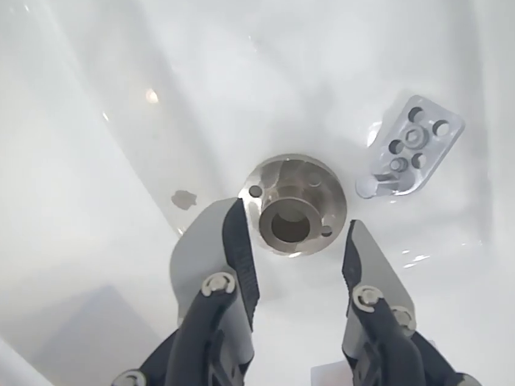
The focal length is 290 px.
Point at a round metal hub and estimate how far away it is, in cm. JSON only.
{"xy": [294, 198], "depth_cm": 13.0}
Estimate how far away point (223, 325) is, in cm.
8.5
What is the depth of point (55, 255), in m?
0.178
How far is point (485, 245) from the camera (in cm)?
16.0
